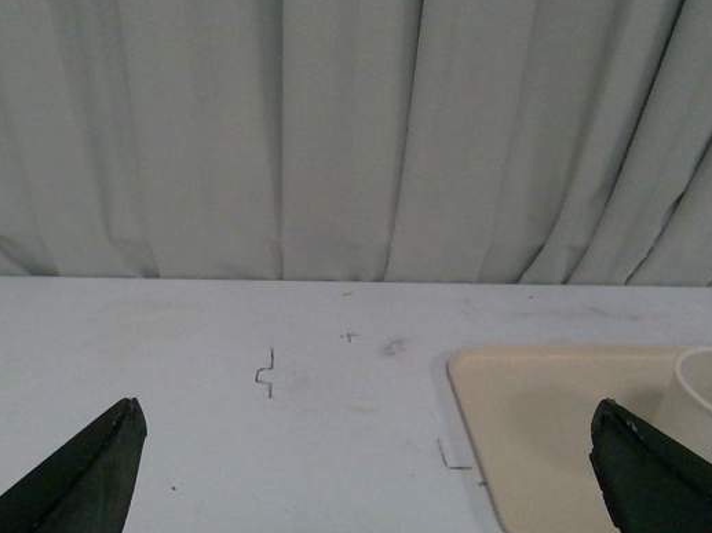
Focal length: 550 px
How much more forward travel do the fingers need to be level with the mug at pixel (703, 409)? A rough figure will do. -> 7 in
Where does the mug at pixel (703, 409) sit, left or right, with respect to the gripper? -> Right
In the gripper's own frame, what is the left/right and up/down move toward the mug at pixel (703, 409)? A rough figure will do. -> Right by 10 in and down by 7 in
